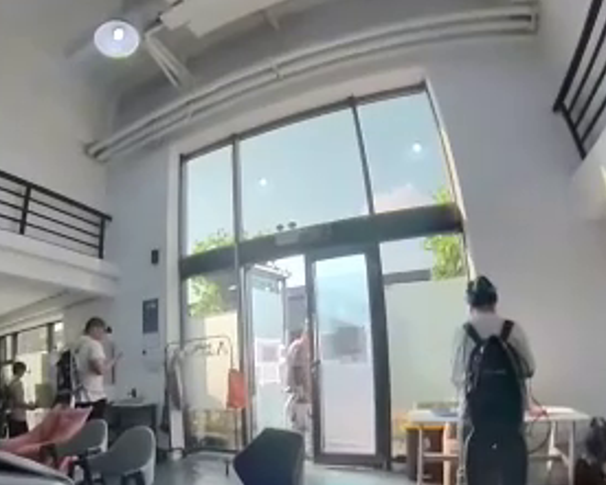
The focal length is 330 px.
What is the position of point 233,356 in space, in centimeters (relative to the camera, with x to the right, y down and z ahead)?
(-84.3, 137.4, 383.8)

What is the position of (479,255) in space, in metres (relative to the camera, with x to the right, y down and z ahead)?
(1.753, 0.051, 3.258)

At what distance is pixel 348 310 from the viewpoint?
12.086 feet

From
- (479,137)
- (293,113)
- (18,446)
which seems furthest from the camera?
(293,113)

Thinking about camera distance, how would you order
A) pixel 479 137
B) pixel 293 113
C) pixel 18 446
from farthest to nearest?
pixel 293 113 > pixel 479 137 > pixel 18 446

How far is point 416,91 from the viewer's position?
14.538ft

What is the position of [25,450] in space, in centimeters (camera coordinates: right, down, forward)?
(-194.3, 130.5, 148.7)

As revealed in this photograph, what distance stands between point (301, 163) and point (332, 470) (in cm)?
378.4

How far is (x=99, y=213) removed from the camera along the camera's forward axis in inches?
187.43

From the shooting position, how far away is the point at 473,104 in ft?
12.628

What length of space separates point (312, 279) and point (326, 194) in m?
1.094

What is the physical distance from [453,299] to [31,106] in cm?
601.6

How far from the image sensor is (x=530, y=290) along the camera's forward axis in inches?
117.23

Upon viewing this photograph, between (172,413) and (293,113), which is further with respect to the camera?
(293,113)

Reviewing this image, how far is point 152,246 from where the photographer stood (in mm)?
4453

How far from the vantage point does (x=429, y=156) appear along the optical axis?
4074 millimetres

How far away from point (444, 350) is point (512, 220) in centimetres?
148.3

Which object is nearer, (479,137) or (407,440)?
(407,440)

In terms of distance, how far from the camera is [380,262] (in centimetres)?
376.9

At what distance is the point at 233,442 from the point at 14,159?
189.44 inches

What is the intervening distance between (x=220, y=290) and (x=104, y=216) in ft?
7.847

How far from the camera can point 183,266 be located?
448.4 cm

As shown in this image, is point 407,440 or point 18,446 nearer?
point 18,446
